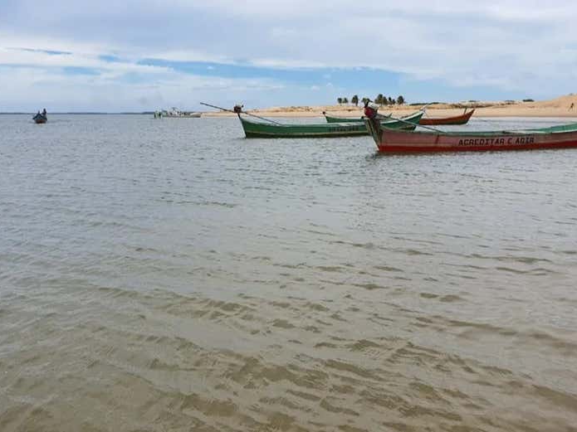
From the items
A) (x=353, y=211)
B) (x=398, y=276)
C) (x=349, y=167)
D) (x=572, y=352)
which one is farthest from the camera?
(x=349, y=167)

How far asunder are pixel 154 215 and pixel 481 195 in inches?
341

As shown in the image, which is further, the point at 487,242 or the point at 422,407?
the point at 487,242

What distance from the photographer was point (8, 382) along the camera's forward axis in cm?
400

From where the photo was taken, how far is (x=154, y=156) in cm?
2605

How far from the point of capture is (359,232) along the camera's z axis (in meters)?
8.88

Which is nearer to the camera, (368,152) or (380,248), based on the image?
(380,248)

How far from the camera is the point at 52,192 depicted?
45.1 ft

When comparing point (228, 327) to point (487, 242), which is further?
point (487, 242)

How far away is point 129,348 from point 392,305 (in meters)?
3.00

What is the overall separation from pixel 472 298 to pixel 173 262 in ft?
14.4

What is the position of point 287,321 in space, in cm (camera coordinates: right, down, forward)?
(-1, 117, 516)

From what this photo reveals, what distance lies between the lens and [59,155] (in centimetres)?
2655

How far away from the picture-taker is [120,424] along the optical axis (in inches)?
136

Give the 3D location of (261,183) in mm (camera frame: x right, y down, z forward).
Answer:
(-890, -1082, 15460)

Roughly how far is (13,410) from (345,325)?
3160mm

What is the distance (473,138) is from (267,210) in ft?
58.4

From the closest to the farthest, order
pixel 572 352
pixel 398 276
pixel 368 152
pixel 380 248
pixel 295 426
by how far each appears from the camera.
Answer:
pixel 295 426 → pixel 572 352 → pixel 398 276 → pixel 380 248 → pixel 368 152

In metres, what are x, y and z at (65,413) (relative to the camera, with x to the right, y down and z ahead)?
(-1.75, 1.55, 3.60)

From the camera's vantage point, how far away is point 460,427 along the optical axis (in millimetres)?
3388

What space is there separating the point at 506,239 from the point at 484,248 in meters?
0.81

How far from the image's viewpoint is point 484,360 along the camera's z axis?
4.31 m

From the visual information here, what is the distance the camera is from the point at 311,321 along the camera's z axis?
5.14m
